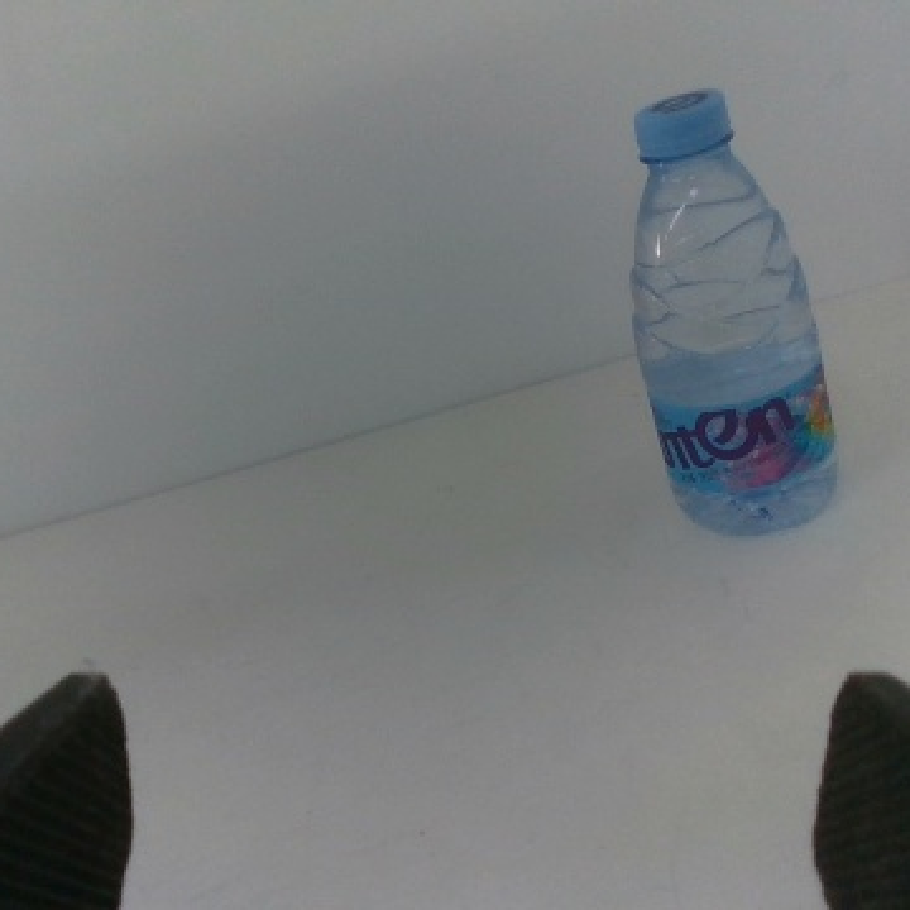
The longest visible dimension of the bottle is 165 millimeters.
The width of the bottle is 61 millimeters.
